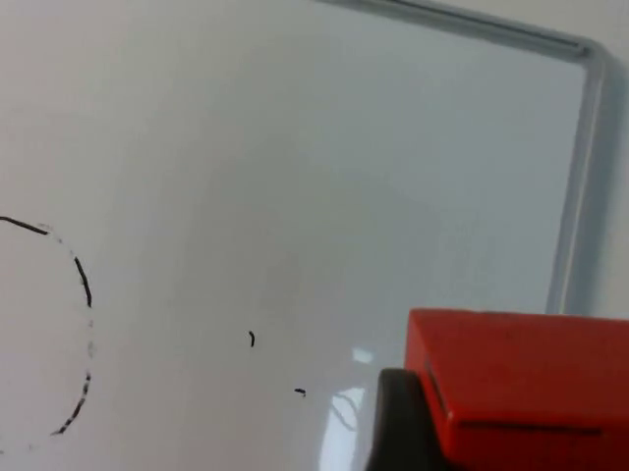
Say the depth of the red cube seen at (521, 392). Answer in a sentence.
Answer: Its depth is about 3.5 inches.
Say the depth of the point at (502, 303). Answer in a sentence.
Answer: Its depth is about 13.9 inches.
Say the depth of the point at (232, 214). Answer in a sentence.
Answer: Its depth is about 13.7 inches.
Say the depth of the point at (147, 424). Answer in a sentence.
Answer: Its depth is about 13.1 inches.
Say the depth of the point at (316, 375). Answer in a sentence.
Answer: Its depth is about 13.4 inches.
Say the depth of the point at (49, 387). Answer in a sentence.
Answer: Its depth is about 13.0 inches.
Tell me if the point at (590, 372) is beyond 2.3 inches from the camera.
Answer: yes
